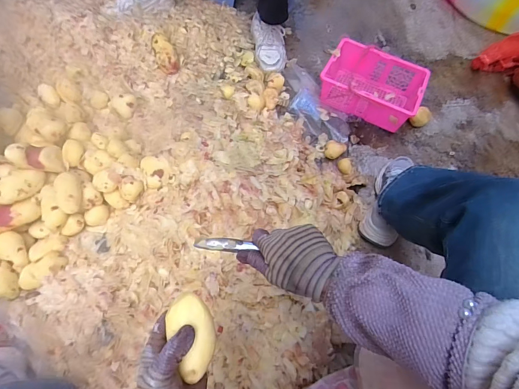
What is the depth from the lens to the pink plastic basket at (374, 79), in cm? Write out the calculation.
Edges: (325, 66), (420, 105)
Real span across the view ≈ 31.0 cm
Span in the image = √((420 − 325)² + (105 − 66)²) = 103 px
Focal length ≈ 330 px
Distance = focal length × real span / span in the image = 330 × 31.0 / 103 = 99.3 cm
